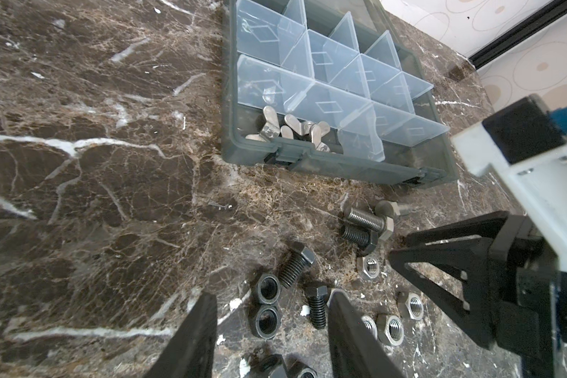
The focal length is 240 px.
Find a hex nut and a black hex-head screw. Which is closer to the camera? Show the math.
Hex nut: at (409, 303), depth ≈ 24.6 cm
Black hex-head screw: at (301, 259), depth ≈ 20.2 cm
Depths: 20.2 < 24.6
Closer to the camera: black hex-head screw
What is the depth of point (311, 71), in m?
0.23
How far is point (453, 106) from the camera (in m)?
0.49
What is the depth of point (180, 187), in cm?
19.4
